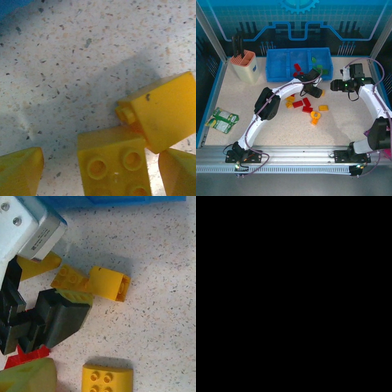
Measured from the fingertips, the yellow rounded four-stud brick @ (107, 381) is sixteen centimetres away.
